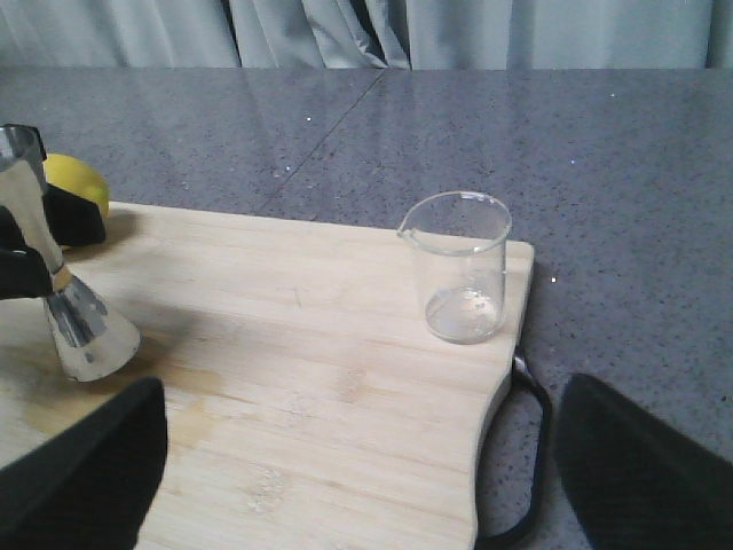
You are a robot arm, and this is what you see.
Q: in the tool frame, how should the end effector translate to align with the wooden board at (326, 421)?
left by 1.9 centimetres / down by 8.4 centimetres
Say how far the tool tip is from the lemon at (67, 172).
33.1 centimetres
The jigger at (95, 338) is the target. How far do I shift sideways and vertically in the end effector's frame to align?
left by 13.1 centimetres / down by 5.8 centimetres
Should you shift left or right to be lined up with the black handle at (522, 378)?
right
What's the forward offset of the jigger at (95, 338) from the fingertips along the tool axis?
14.5 centimetres
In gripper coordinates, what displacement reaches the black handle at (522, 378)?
right by 7.3 centimetres / down by 7.4 centimetres / forward by 13.1 centimetres
